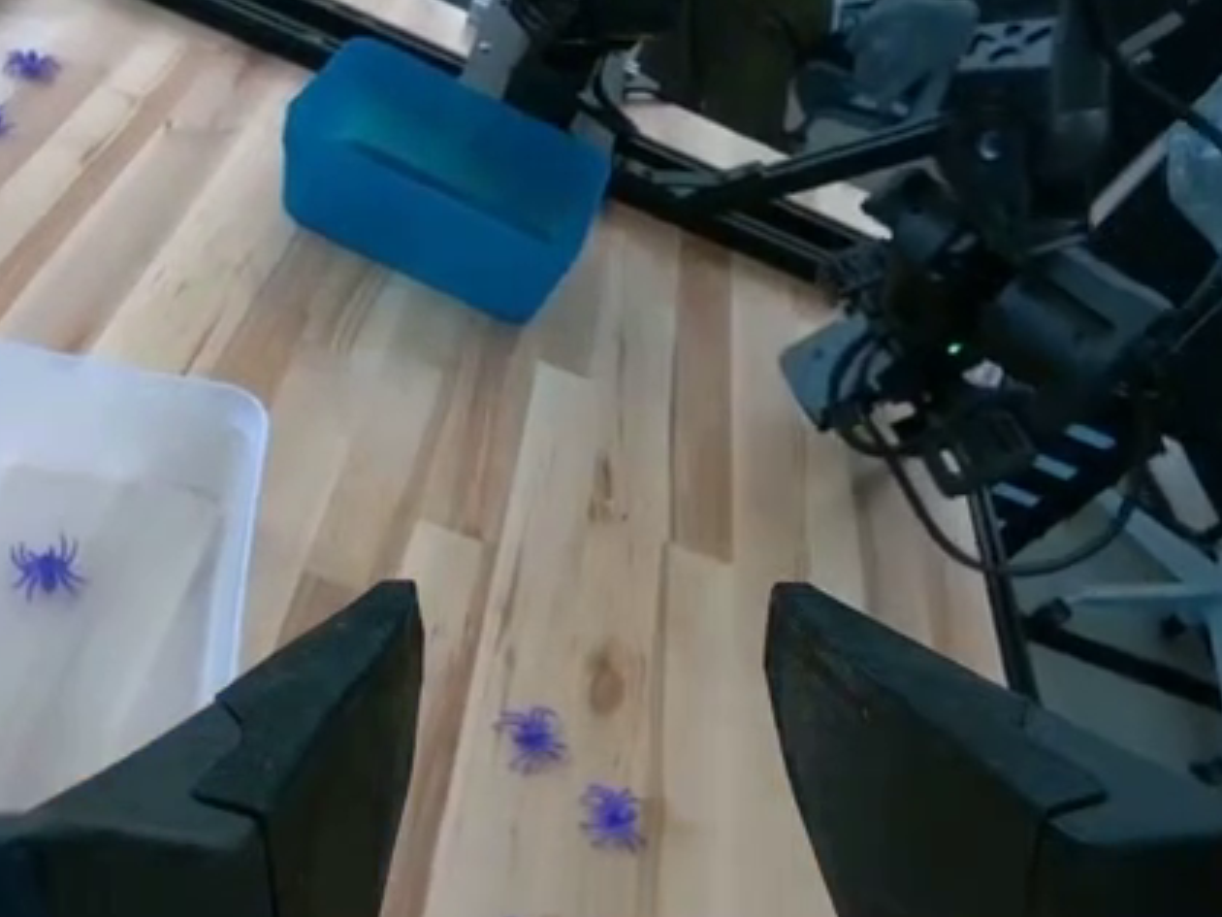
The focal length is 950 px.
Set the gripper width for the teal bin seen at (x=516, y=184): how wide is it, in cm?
18.3 cm, roughly.

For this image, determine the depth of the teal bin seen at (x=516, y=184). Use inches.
It's 24.8 in away.

